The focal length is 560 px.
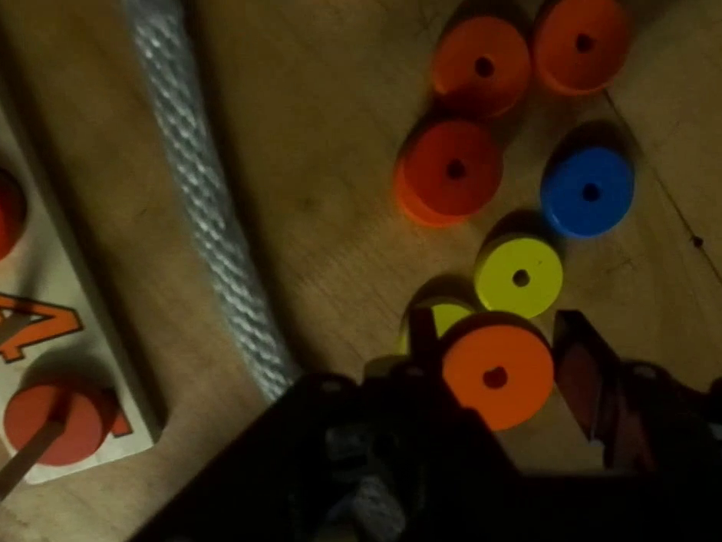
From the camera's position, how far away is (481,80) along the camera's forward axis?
0.675ft

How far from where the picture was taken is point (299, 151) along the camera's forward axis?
21.8 cm

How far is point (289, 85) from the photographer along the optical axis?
21.2 cm

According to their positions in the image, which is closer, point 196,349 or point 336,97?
point 336,97

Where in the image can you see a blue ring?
[588, 211]

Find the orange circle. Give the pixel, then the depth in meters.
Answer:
(499,403), 0.162 meters

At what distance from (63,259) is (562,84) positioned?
194mm

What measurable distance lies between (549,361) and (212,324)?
137 mm

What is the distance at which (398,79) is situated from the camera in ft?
0.699

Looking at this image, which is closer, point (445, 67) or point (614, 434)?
point (614, 434)

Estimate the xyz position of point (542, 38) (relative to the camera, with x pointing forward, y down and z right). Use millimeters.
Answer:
(203, -85, 67)

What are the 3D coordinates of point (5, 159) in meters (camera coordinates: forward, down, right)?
(0.199, -0.038, -0.120)

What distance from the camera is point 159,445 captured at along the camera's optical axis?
0.247 metres

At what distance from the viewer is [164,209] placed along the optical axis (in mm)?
221

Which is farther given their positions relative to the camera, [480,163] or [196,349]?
[196,349]

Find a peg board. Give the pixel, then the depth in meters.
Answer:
[52,265], 0.211 meters

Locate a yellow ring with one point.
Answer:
(515,258)

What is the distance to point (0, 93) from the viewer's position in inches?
7.74

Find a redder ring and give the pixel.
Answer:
(450, 192)

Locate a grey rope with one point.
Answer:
(197, 162)

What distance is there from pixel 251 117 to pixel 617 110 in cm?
14.4

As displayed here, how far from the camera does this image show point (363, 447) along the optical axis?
118 millimetres

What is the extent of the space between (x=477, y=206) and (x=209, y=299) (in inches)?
4.45
